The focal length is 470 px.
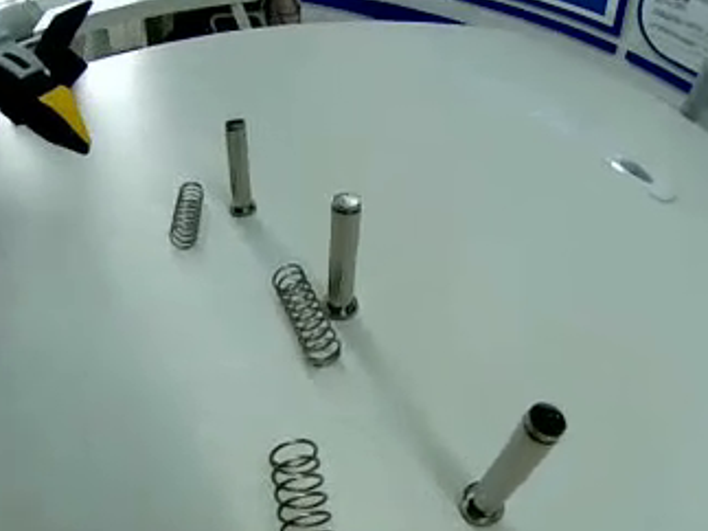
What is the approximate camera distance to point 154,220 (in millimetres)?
266

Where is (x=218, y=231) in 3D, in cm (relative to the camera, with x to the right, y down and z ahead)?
(-7.7, -2.1, 25.7)

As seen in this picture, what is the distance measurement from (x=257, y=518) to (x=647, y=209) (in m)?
0.39

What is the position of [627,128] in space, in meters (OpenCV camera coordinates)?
(0.375, -0.208, 0.545)

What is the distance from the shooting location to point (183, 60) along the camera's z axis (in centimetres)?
59.2

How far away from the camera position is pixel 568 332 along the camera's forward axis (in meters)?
0.22

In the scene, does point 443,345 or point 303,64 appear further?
point 303,64

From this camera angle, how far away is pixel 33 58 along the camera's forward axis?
0.708 ft

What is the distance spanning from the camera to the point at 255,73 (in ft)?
1.71

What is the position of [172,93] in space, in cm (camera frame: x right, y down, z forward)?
(-19.4, -20.0, 46.4)

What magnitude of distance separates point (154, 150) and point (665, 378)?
1.263ft

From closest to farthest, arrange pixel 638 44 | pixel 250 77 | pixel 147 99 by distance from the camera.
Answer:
pixel 147 99
pixel 250 77
pixel 638 44

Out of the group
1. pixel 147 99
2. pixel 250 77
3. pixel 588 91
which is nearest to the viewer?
pixel 147 99

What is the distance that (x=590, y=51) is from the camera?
1920 mm

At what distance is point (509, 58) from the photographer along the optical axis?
2.484 ft

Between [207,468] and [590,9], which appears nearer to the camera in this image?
[207,468]

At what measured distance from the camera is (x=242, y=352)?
7.49 inches

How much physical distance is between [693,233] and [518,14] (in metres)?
2.39

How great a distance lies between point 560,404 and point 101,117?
47.5 cm

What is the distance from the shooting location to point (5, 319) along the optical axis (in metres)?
0.20

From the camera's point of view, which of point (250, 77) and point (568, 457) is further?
point (250, 77)

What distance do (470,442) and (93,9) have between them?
2.41 m

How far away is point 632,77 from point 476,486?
2.30 meters
